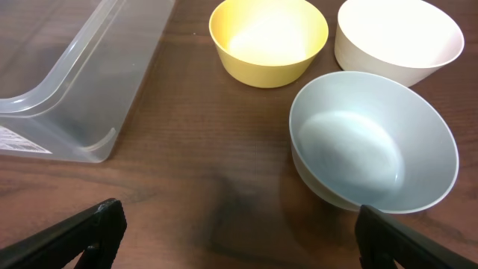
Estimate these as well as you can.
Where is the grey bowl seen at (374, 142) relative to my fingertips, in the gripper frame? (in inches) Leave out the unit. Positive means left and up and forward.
(-4.9, -1.1, +5.0)
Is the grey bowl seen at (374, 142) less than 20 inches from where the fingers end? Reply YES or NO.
YES
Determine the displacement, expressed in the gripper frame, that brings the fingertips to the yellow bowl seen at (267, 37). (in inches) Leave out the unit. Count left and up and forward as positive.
(-1.4, +2.2, +9.7)
